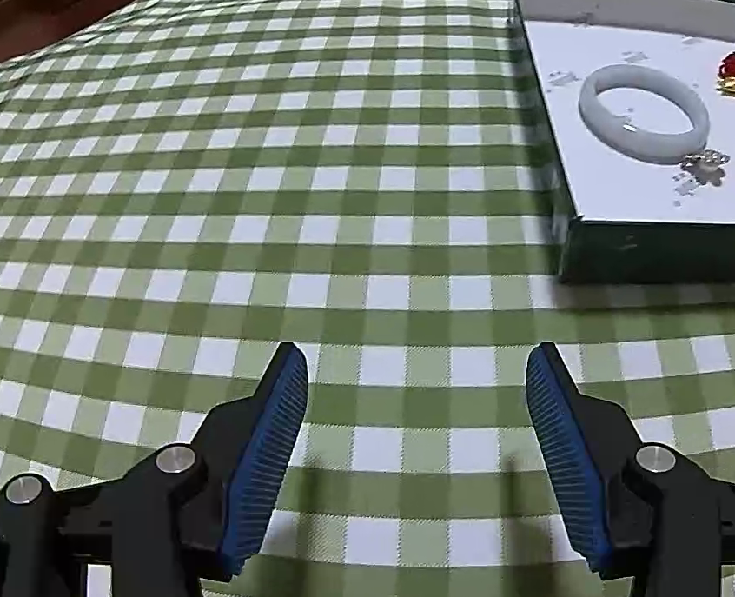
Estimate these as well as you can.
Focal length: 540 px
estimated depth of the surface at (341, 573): 14 centimetres
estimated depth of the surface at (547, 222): 20 centimetres
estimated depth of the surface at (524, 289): 19 centimetres
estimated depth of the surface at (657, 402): 16 centimetres
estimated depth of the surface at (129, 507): 7 centimetres
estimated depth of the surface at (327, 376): 17 centimetres
